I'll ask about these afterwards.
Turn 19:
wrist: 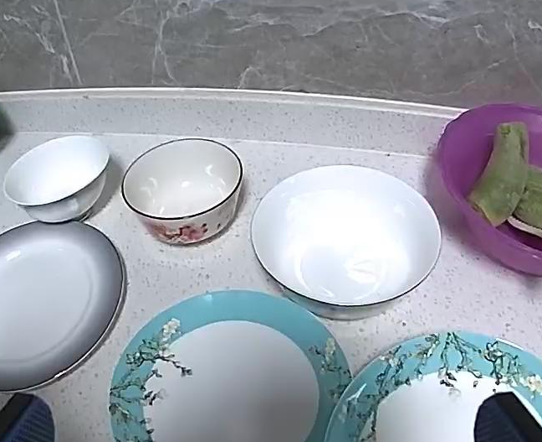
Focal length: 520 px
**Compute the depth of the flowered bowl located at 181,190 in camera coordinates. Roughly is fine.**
About 530 millimetres

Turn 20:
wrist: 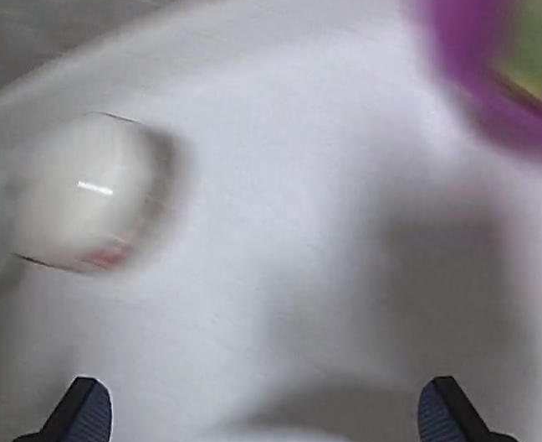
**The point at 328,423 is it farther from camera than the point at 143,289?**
Nope

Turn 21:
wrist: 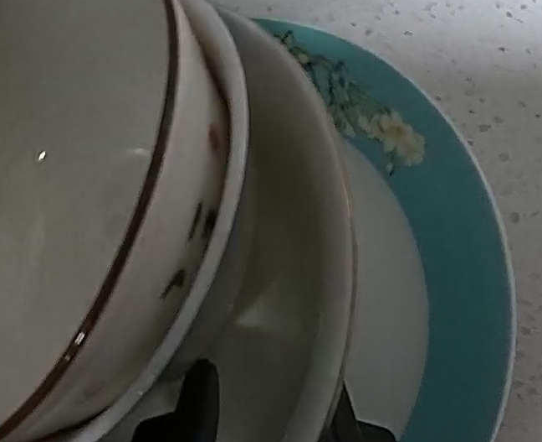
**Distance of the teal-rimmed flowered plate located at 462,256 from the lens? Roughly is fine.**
About 126 millimetres

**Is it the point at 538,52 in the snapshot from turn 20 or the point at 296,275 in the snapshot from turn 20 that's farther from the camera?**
The point at 296,275 in the snapshot from turn 20

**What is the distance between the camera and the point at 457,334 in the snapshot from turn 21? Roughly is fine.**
About 124 millimetres

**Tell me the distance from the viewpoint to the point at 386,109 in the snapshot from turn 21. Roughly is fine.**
About 140 millimetres

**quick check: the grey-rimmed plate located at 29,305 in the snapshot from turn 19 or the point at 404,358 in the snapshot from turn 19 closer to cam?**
The point at 404,358 in the snapshot from turn 19

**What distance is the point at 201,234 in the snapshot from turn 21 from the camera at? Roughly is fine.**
About 82 millimetres

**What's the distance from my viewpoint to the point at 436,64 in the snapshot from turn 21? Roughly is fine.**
About 176 millimetres

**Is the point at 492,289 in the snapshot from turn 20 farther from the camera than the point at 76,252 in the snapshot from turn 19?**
Nope

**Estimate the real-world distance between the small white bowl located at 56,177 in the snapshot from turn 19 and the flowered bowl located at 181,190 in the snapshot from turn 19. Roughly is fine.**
About 145 millimetres

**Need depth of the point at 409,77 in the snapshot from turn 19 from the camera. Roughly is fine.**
About 496 millimetres

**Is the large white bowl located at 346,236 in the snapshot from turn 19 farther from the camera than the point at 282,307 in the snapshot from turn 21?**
Yep

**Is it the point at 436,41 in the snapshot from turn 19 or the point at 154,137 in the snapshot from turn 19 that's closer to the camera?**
The point at 436,41 in the snapshot from turn 19

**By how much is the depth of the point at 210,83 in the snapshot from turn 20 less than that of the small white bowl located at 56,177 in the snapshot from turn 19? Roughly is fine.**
132 millimetres

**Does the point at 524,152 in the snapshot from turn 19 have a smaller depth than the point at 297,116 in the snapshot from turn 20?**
Nope

